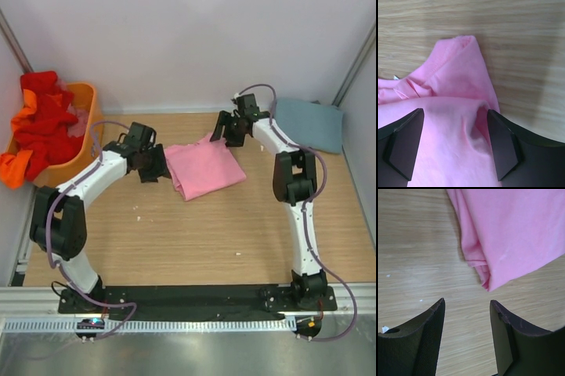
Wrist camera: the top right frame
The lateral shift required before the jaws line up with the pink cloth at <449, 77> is 6 mm left.
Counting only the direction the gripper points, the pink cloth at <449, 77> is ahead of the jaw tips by 32 mm.
